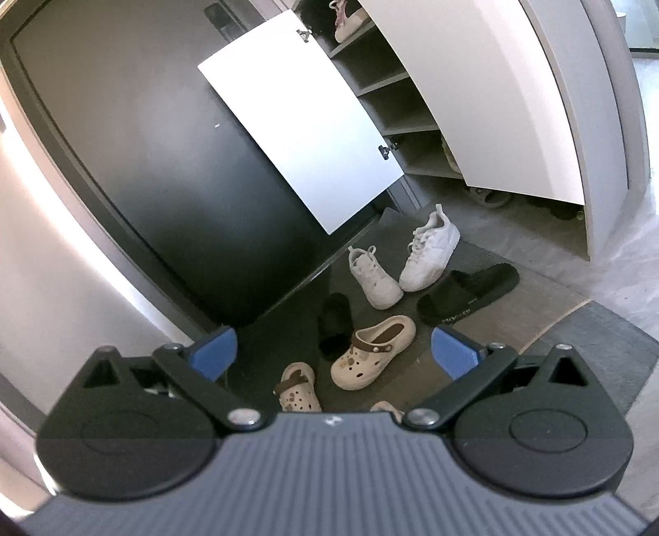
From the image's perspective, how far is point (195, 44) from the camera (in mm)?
908

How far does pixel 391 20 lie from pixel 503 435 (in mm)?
764

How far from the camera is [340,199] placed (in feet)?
3.593

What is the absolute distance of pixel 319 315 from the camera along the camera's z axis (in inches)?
39.55

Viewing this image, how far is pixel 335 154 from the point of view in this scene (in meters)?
1.035

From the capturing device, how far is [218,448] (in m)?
0.046

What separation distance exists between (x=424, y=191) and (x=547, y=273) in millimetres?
662

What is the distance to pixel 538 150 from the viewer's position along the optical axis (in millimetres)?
509

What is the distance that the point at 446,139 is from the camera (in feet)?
2.438

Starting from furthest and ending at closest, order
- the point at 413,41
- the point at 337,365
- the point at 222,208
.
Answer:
the point at 222,208 > the point at 337,365 > the point at 413,41

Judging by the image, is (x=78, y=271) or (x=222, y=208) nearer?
(x=78, y=271)

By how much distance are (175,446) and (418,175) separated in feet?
4.032

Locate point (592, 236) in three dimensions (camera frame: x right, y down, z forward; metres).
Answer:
(0.605, -0.050, 0.529)

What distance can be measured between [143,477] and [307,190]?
1.050m

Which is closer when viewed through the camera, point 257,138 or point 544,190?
point 544,190

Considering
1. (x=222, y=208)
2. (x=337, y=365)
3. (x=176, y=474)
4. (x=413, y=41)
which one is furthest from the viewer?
(x=222, y=208)

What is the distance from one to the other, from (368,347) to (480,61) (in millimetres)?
688

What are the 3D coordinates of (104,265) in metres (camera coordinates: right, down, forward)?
(-0.812, 0.027, 0.852)

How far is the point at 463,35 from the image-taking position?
0.437m

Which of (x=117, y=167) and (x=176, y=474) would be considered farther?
(x=117, y=167)

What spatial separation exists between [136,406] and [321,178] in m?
1.044

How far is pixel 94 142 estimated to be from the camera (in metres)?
0.877

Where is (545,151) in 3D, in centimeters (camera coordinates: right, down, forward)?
(43.4, -22.1, 49.4)
